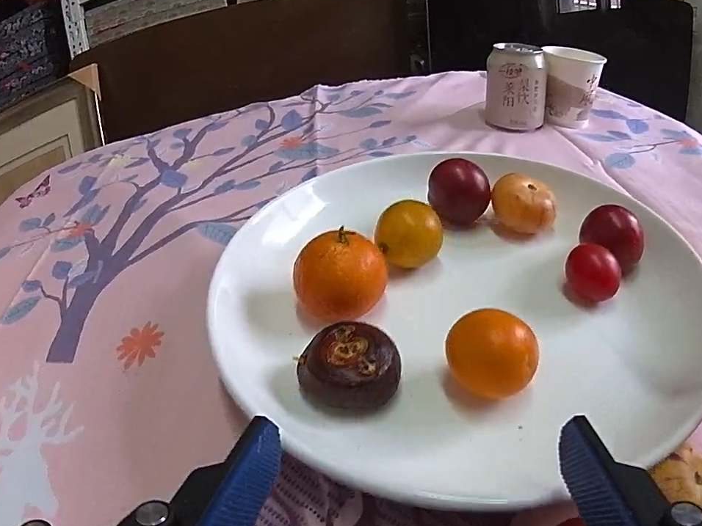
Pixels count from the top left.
How far off is the dark brown fruit at (349,370) from whoever took this picture?
1) 17.1 centimeters 2) 8.5 centimeters 3) 2.1 centimeters 4) 4.3 centimeters
1
Using depth, how far is the paper cup at (573,72) from the dark brown fruit at (349,370)?
1) 22.0 centimeters 2) 41.2 centimeters
2
Grasp planning: width of the dark brown fruit at (349,370)?
1) 11.0 centimeters 2) 6.8 centimeters 3) 18.0 centimeters 4) 4.2 centimeters
4
Distance of the white plate at (639,363) relative to the cherry tomato at (590,267)?
1) 16.5 centimeters 2) 5.5 centimeters 3) 9.5 centimeters
2
